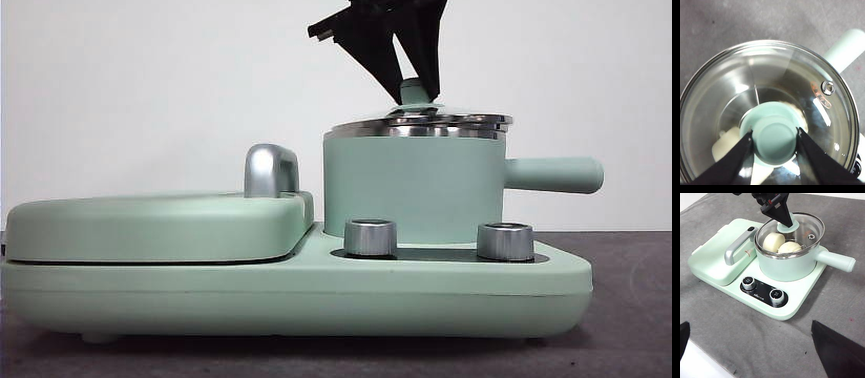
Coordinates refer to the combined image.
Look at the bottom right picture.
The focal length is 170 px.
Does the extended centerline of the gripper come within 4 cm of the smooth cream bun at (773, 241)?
no
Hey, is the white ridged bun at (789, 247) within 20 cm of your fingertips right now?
no
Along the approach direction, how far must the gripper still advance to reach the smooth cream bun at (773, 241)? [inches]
The remaining forward travel before the fingers are even with the smooth cream bun at (773, 241) is 14 in.
